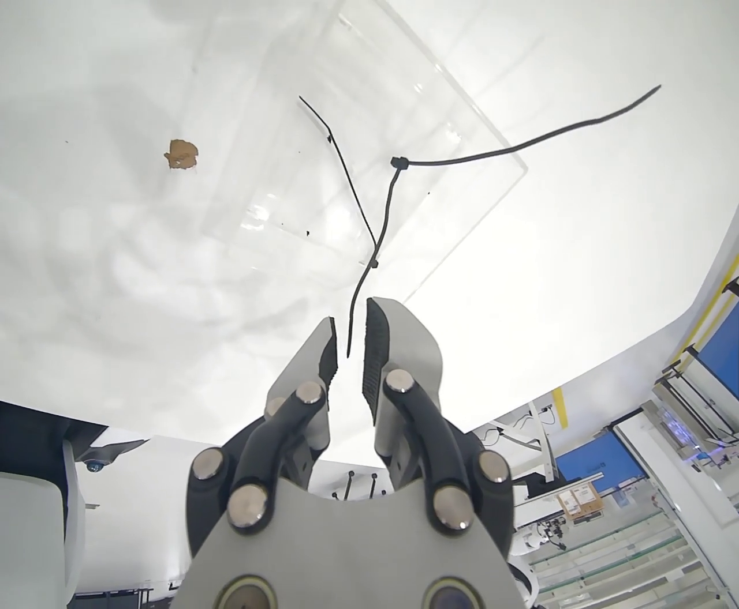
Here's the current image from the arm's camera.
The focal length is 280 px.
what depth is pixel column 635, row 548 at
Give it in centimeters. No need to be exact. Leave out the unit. 343
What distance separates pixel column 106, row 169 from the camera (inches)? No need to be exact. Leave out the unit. 5
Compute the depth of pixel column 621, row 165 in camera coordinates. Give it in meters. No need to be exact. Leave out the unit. 0.19
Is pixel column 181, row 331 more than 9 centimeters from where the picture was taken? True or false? True.
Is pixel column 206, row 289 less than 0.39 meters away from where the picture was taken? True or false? True.
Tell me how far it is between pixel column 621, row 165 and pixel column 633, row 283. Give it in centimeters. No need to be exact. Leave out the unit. 19
